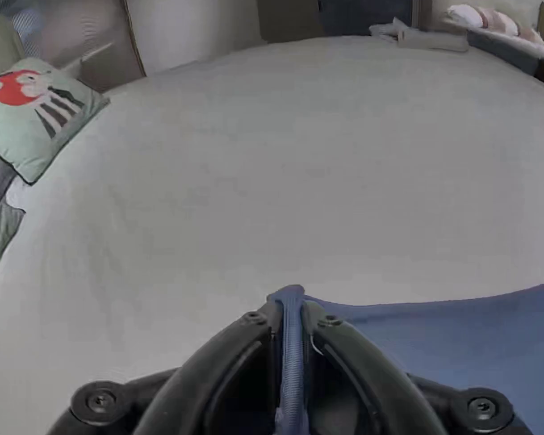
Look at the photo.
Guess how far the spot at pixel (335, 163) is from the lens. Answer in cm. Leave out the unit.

27.9

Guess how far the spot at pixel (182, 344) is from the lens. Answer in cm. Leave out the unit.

17.5

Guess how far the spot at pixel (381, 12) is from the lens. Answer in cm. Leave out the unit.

180.9

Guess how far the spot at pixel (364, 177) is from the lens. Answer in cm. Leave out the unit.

25.7

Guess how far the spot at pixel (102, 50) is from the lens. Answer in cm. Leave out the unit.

135.1

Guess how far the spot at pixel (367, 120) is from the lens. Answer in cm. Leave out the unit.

33.3

